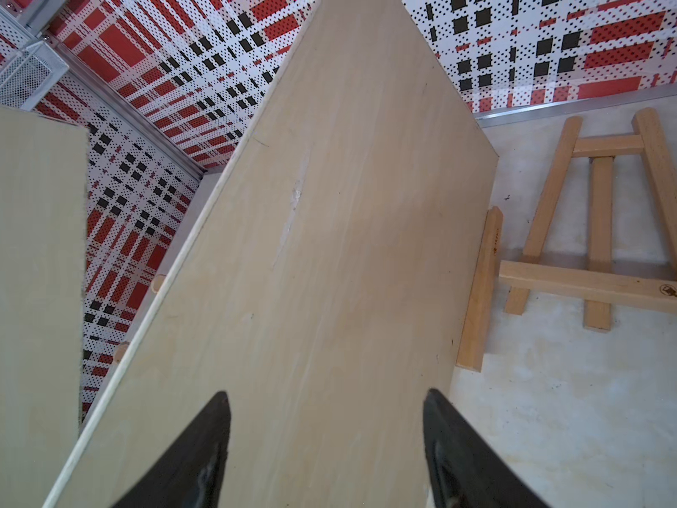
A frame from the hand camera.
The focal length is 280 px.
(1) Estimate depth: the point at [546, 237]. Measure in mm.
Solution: roughly 375 mm
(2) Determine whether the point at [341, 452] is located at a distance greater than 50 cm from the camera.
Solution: no
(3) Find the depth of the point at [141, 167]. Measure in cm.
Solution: roughly 78.4 cm
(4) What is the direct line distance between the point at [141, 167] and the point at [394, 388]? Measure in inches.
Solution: roughly 34.8 in
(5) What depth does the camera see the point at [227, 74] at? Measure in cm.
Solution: roughly 60.0 cm
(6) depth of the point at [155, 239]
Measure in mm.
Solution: roughly 829 mm
